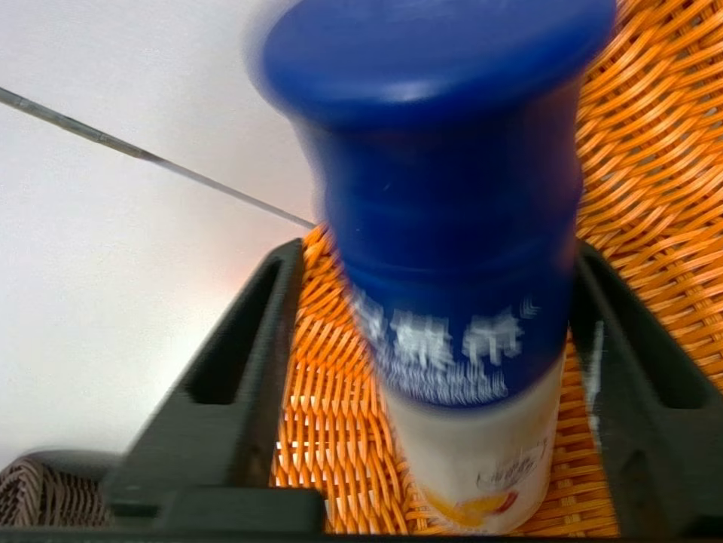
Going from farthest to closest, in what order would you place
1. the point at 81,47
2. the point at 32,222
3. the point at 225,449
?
the point at 32,222
the point at 81,47
the point at 225,449

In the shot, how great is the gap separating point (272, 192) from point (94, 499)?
1.032 ft

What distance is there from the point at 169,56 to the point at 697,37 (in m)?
0.15

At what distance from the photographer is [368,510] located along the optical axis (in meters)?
0.22

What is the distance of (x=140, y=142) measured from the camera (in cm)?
16.6

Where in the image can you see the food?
(448, 225)

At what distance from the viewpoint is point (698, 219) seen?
0.585ft

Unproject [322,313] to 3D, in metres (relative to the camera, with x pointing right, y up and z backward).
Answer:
(-0.018, -0.020, -0.230)

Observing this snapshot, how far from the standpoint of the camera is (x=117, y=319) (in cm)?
25.2

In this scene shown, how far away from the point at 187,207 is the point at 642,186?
0.17 meters

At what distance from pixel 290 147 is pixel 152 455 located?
12.8 centimetres

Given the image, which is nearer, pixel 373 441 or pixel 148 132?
pixel 148 132

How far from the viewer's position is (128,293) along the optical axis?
9.25 inches

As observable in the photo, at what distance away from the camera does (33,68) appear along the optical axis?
0.14 metres

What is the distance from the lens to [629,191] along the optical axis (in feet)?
0.59

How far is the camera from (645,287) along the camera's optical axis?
186 millimetres

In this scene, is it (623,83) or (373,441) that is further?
(373,441)

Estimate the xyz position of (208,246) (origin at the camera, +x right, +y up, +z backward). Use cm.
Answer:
(-6.7, 1.1, -21.8)
